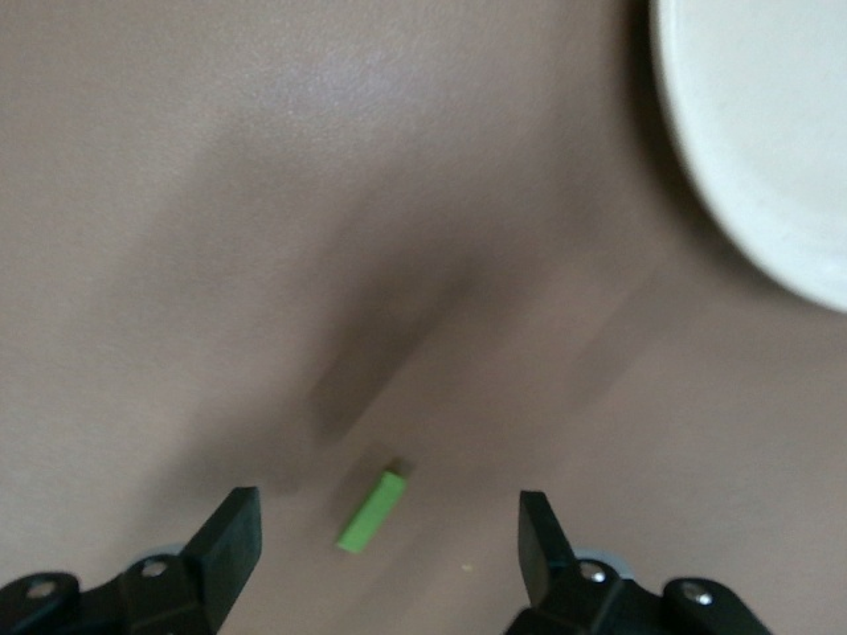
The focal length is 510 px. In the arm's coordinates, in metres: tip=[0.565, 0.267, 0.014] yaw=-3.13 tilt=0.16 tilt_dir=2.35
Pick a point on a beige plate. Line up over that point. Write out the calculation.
Beige plate: pixel (768, 146)
Going straight down, the gripper lands at: (389, 476)
Error right in the picture ~ 0.125 m
Error up in the picture ~ 0.112 m
Picture right, in the arm's axes = (cos(yaw), sin(yaw)) = (cos(-3.13), sin(-3.13)) = (-1.000, -0.012)
Picture up, in the arm's axes = (-sin(yaw), cos(yaw)) = (0.012, -1.000)
Move = error right * picture right + error up * picture up = 0.125 * (-1.000, -0.012) + 0.112 * (0.012, -1.000) = (-0.124, -0.114) m
Goal = tip + move = (0.565, 0.267) + (-0.124, -0.114) = (0.441, 0.153) m
Distance to move = sqrt((-0.124)**2 + (-0.114)**2) = 0.168 m
Already lined up (within 0.02 m)? 0.168 >= 0.02, so no
